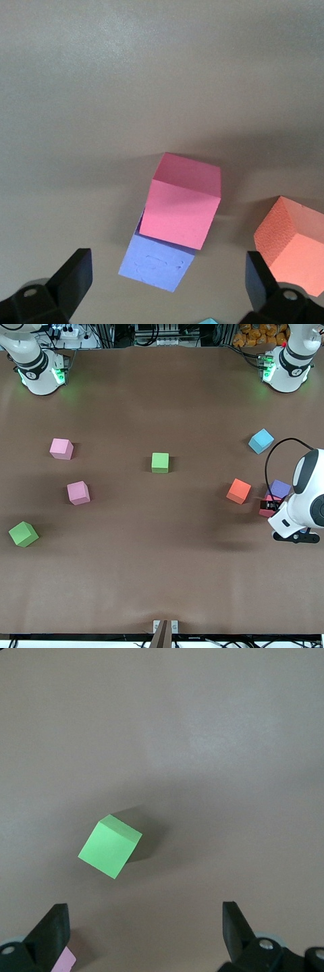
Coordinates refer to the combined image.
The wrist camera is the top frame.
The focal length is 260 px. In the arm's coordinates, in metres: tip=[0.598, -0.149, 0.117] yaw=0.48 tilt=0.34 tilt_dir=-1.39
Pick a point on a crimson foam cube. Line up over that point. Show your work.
Crimson foam cube: pixel (182, 203)
Going straight down, the gripper lands at: (181, 206)
Gap right in the image ≈ 0.002 m
Gap up in the image ≈ 0.004 m
Image right, in the arm's axes = (cos(yaw), sin(yaw)) = (cos(0.48), sin(0.48)) = (0.887, 0.462)
Image up, in the arm's axes = (-sin(yaw), cos(yaw)) = (-0.462, 0.887)
Move = gap right × image right + gap up × image up = 0.002 × (0.887, 0.462) + 0.004 × (-0.462, 0.887) = (0.000, 0.004) m
Goal = tip + move = (0.598, -0.149) + (0.000, 0.004) = (0.598, -0.145) m
Length of the move = √(0.000² + 0.004²) = 0.004 m
Already lined up (within 0.02 m)? 0.004 < 0.02, so yes
